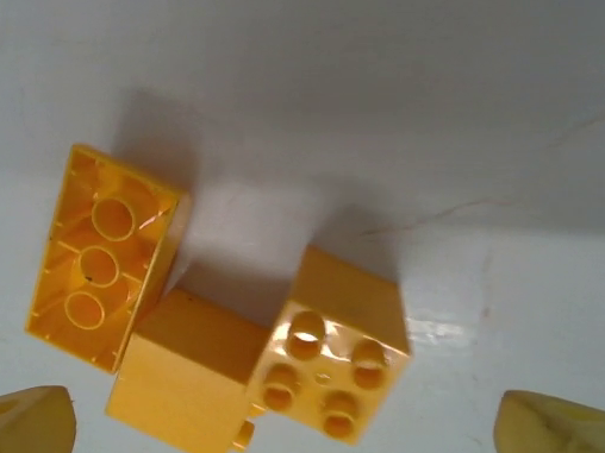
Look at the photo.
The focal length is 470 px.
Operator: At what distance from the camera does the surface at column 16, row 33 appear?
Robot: 0.135 m
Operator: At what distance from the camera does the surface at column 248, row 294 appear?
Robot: 0.151 m
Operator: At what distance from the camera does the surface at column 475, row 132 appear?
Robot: 0.129 m
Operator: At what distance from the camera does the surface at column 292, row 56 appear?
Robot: 0.129 m
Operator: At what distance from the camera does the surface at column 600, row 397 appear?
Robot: 0.147 m
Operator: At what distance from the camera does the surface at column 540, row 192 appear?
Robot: 0.132 m
